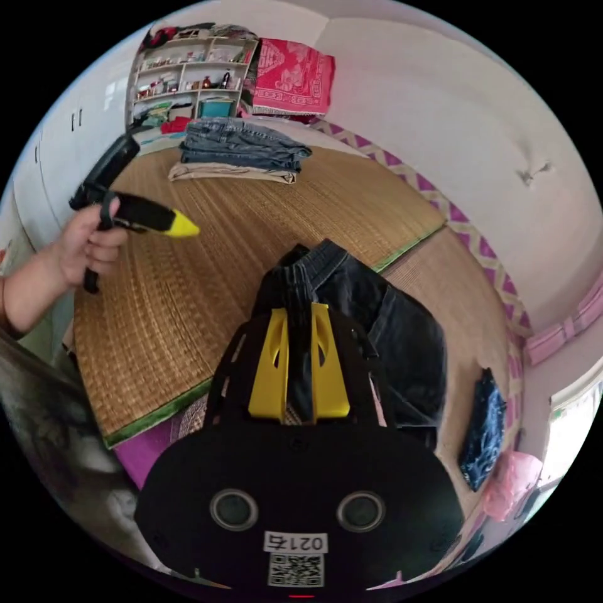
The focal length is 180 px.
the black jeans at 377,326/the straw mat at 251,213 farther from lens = The straw mat
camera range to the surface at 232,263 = 14.8 inches
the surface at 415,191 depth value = 60.0 inches
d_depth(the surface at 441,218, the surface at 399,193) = 8.6 inches
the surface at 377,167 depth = 58.8 inches
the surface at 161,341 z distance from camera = 10.3 inches
